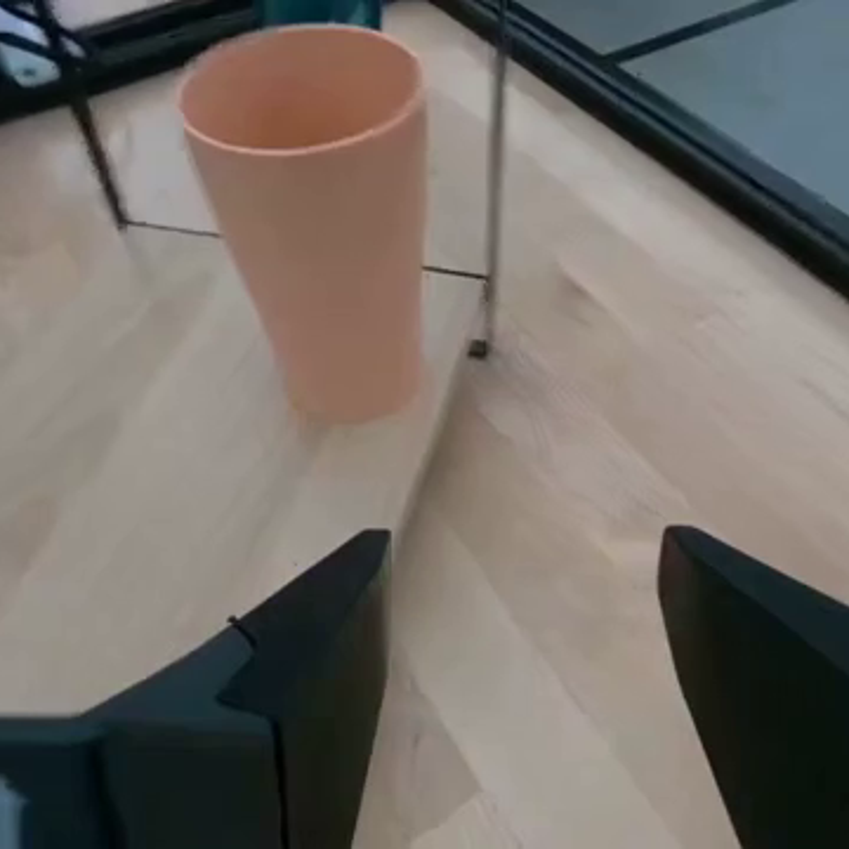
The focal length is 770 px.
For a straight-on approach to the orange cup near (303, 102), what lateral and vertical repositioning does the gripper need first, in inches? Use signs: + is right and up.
-2.5, +2.7
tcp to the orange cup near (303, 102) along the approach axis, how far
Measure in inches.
7.5
